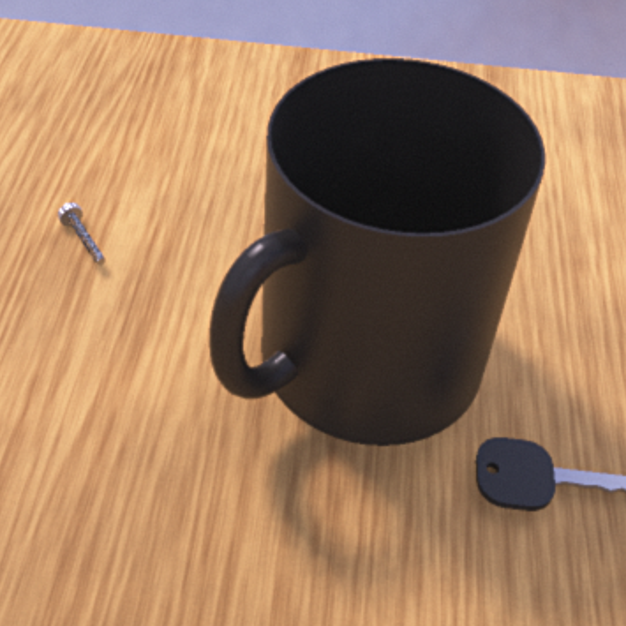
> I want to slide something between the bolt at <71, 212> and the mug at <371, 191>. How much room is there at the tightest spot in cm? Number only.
6
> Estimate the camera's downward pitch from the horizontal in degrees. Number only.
50
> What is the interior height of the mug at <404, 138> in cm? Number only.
9
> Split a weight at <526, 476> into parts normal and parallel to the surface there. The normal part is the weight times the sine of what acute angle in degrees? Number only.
90
